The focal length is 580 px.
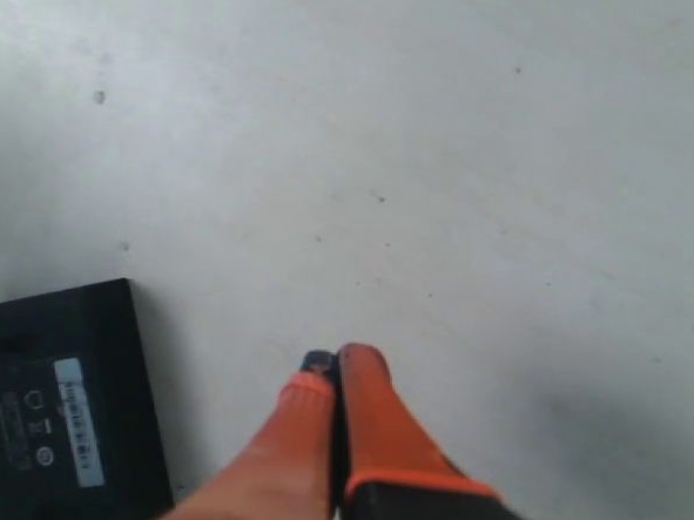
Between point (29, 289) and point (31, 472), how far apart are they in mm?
63

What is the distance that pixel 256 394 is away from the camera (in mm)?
194

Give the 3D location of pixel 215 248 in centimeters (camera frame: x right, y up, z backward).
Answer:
(-4.4, 0.4, -19.2)

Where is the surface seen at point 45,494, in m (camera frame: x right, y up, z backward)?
(-0.095, -0.074, -0.186)

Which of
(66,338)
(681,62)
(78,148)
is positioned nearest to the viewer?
(681,62)

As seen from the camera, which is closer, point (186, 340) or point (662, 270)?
point (662, 270)

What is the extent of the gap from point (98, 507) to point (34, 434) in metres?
0.030

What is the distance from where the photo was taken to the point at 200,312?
0.196 meters

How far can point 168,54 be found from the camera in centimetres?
19.2

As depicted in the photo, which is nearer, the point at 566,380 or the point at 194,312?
the point at 566,380

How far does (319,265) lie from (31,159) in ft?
0.371

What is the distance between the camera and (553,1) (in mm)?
162

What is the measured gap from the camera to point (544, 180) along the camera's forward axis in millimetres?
167

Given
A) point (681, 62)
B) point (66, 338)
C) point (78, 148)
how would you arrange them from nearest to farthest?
point (681, 62) < point (66, 338) < point (78, 148)

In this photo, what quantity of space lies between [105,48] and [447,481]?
0.610 feet

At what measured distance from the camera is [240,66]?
18.6cm

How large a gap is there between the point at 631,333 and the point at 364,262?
0.079m

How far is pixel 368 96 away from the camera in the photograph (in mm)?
177

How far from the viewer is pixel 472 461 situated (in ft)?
0.587

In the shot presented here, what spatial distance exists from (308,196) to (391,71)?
0.152 ft

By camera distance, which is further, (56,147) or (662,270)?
(56,147)

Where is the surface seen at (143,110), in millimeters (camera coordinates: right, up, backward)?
(-69, 51, -195)

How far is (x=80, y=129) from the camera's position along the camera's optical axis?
7.92 inches
